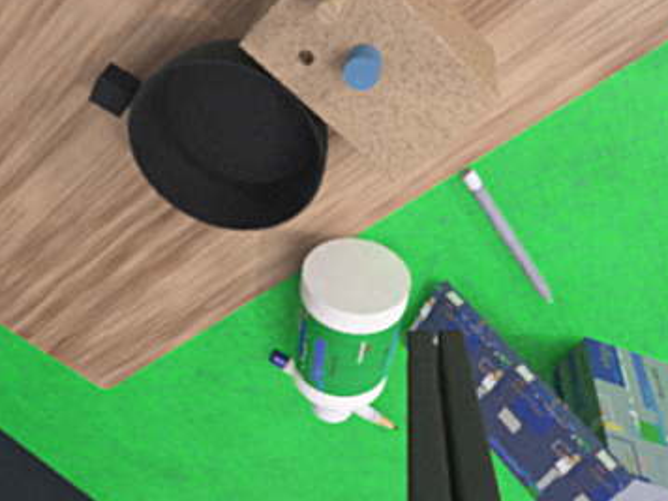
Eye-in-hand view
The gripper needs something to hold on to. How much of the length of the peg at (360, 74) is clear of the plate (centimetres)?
1.4 cm
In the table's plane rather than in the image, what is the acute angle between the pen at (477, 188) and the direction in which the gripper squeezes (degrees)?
58 degrees
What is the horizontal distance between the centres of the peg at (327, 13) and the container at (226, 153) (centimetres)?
10.6 cm
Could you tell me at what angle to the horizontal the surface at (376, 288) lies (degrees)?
90 degrees
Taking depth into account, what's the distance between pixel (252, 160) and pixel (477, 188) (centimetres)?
12.7 cm
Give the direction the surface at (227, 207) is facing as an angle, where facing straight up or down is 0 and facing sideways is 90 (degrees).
84 degrees
